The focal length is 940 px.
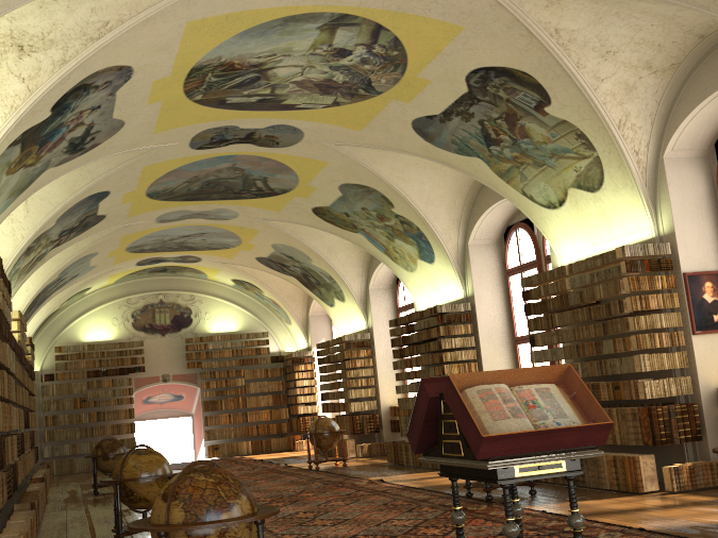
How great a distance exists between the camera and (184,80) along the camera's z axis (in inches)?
607

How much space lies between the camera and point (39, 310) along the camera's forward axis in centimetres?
3444

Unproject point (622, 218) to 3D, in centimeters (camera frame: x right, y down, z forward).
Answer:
(455, -88, 1649)

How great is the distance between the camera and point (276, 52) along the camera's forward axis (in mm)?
15218

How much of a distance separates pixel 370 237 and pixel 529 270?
5.23 metres

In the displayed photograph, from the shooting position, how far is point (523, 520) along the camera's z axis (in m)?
12.8

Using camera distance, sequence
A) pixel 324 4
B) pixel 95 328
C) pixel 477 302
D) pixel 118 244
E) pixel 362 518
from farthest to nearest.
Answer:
pixel 95 328 > pixel 118 244 > pixel 477 302 > pixel 362 518 > pixel 324 4

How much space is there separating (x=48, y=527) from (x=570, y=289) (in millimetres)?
10485

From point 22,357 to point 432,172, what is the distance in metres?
11.6

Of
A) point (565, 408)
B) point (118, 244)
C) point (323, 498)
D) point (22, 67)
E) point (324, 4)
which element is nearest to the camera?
point (565, 408)

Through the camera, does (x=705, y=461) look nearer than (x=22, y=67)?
No

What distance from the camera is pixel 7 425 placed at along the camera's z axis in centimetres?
1631

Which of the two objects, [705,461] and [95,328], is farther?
[95,328]

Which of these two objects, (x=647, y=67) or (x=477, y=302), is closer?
(x=647, y=67)

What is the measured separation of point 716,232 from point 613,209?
1.75m

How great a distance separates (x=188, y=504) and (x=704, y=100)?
10.6m

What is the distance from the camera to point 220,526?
7573 mm

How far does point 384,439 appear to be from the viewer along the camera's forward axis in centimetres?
2981

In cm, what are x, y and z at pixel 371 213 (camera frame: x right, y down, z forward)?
(32, -143, 2406)

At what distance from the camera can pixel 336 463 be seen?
2672cm

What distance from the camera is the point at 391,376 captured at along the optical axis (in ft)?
99.1

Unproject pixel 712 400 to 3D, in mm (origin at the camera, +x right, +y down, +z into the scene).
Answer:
(5537, 2056, 15138)

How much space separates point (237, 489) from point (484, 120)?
1085 centimetres
